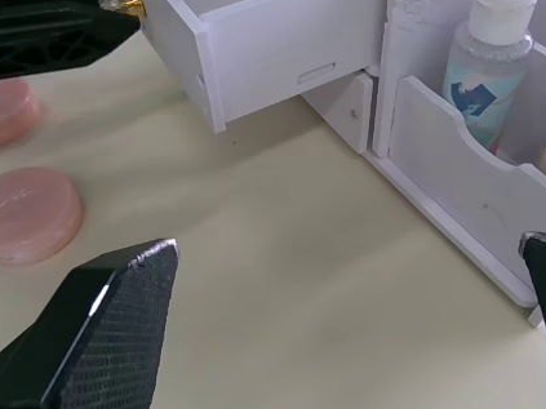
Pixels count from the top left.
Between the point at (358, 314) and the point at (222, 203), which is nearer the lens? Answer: the point at (358, 314)
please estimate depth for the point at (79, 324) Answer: around 66 mm
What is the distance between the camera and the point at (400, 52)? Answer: around 218 mm
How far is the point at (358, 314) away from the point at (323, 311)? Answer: around 16 mm
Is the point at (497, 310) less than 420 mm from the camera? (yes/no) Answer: yes
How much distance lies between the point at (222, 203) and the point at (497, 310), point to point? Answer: around 146 mm
